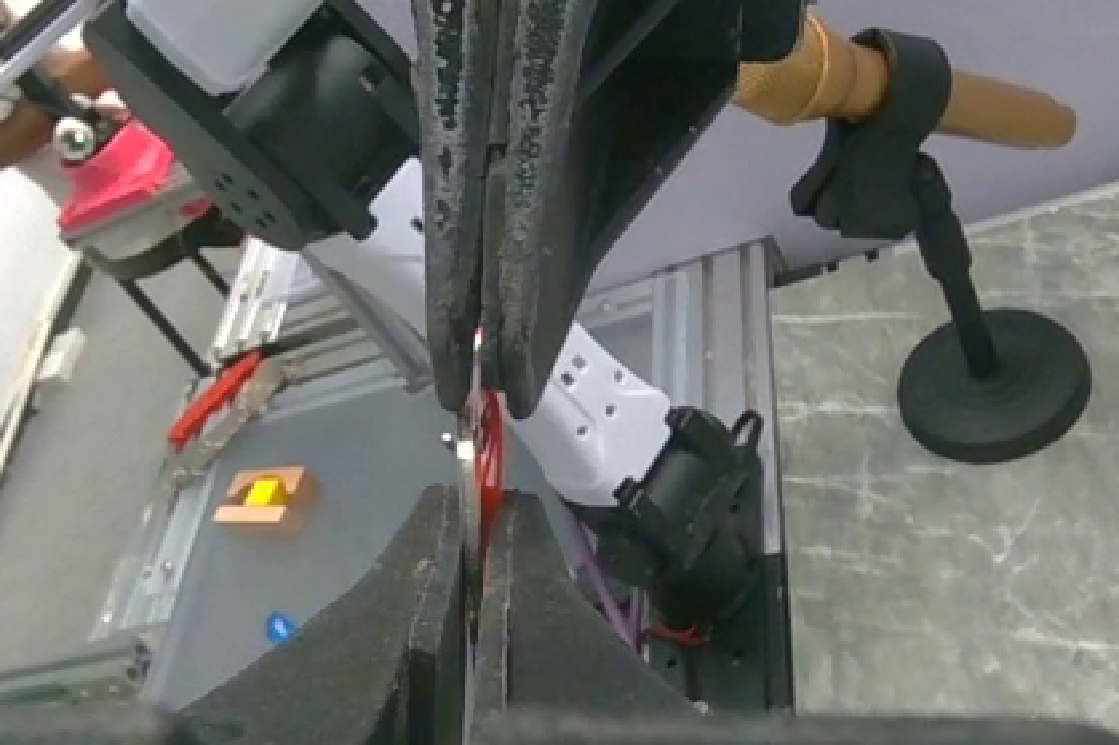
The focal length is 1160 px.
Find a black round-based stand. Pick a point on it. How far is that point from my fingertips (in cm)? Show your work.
Where the fingertips would meet: at (483, 514), depth ≈ 14.9 cm
Black round-based stand: at (984, 415), depth ≈ 67.9 cm
Ahead = object depth - fingertip depth = 67.9 - 14.9 = 53.0 cm
Right of the fingertips ≈ 27.4 cm
Down from the fingertips ≈ 0.9 cm
Distance = √(ahead² + right² + down²) = √(53.0² + 27.4² + 0.9²) = 59.7 cm
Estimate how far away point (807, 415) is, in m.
0.759
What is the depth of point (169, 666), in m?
0.888
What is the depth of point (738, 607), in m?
0.678
